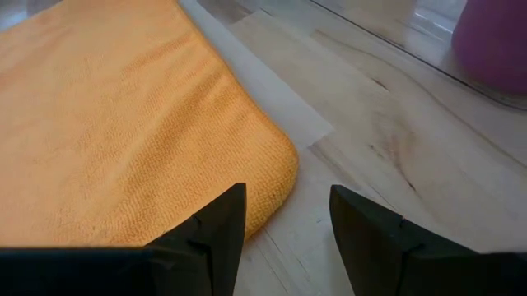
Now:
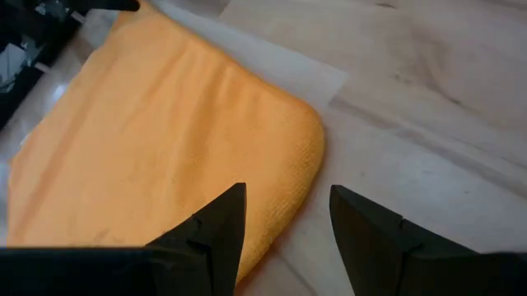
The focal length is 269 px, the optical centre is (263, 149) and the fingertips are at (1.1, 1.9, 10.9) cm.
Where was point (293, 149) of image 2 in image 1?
[266, 178]
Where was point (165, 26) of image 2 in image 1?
[171, 9]
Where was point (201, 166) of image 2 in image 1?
[164, 160]
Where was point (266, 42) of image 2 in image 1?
[269, 70]
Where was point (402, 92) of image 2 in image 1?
[372, 161]
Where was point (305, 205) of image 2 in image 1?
[260, 234]
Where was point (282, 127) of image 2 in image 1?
[260, 153]
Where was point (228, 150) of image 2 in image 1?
[199, 154]
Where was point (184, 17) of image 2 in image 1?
[193, 8]
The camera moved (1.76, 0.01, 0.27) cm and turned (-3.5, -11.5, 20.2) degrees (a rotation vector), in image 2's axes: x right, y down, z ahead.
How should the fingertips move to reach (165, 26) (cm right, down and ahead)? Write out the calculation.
Match in image 1: (171, 9)
Lens distortion: small
With the camera's turn undone = (171, 9) rotated by (3.5, 11.5, -20.2) degrees = (182, 28)
Disparity in x = 182 - 165 = 17 px
Pixels from centre = 182 - 263 = -81 px
Depth = (focal length · move right - pixels from centre · move ahead) / disparity = (269 · 1.76 - (-81) · 0.27) / 17 = (473.44 - (-21.87)) / 17 = 495.31 / 17 = 29.1 cm
Right of the camera = (x - centre x) · depth / focal length = (165 - 263) · 29.1 / 269 = -10.6 cm
Down from the camera = (y - centre y) · depth / focal length = (26 - 149) · 29.1 / 269 = -13.3 cm
From the fingertips = (right, down, depth) - fingertips = (-10.6, -13.3, 29.1) - (1.1, 1.9, 10.9) = (-11.7, -15.2, 18.2) cm
Between the fingers? no
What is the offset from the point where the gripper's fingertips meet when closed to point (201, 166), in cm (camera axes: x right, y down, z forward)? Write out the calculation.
Match in image 1: (164, 160)
Lens distortion: small
With the camera's turn undone = (164, 160) rotated by (3.5, 11.5, -20.2) degrees = (227, 166)
Disparity in x = 227 - 201 = 26 px
Pixels from centre = 227 - 263 = -36 px
Depth = (focal length · move right - pixels from centre · move ahead) / disparity = (269 · 1.76 - (-36) · 0.27) / 26 = (473.44 - (-9.72)) / 26 = 483.16 / 26 = 18.6 cm
Right of the camera = (x - centre x) · depth / focal length = (201 - 263) · 18.6 / 269 = -4.3 cm
Down from the camera = (y - centre y) · depth / focal length = (166 - 149) · 18.6 / 269 = 1.2 cm
From the fingertips = (right, down, depth) - fingertips = (-4.3, 1.2, 18.6) - (1.1, 1.9, 10.9) = (-5.4, -0.7, 7.7) cm
Between the fingers? no
